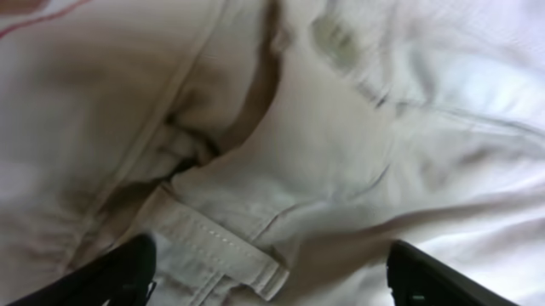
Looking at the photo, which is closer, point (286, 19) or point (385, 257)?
point (286, 19)

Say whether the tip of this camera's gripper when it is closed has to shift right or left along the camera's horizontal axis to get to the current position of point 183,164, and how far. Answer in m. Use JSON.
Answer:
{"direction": "left", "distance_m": 0.031}

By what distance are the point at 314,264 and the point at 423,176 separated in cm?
5.9

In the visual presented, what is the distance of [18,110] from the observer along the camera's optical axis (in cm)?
8.4

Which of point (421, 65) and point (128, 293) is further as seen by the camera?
point (421, 65)

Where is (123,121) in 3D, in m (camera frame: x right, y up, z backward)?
(-0.049, 0.011, -0.091)

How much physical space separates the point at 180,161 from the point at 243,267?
0.047m

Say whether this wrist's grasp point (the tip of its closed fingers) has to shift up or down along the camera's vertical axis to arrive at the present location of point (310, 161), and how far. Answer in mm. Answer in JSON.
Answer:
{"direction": "up", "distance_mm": 31}

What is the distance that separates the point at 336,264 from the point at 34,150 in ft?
0.383

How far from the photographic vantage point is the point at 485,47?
0.113 metres

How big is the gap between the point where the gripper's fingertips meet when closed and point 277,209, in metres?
0.017

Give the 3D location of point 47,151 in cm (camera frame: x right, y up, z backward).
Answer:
(-7.3, 0.1, -8.8)

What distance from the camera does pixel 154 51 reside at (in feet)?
0.291

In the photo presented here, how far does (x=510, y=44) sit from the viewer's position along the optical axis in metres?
0.115

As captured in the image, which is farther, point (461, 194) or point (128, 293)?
point (461, 194)

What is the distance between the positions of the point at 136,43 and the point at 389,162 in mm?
102

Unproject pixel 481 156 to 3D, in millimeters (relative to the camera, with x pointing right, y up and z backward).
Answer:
(92, -1, -121)

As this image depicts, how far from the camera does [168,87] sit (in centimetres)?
9.1

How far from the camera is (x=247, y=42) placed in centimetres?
9.6

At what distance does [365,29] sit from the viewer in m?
0.102

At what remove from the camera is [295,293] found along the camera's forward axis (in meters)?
0.113

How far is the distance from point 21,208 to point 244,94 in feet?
0.272

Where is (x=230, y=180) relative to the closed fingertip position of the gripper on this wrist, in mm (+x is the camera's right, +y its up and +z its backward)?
(-15, 24, -6)

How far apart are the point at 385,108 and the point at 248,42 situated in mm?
59

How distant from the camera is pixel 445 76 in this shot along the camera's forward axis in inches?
4.35
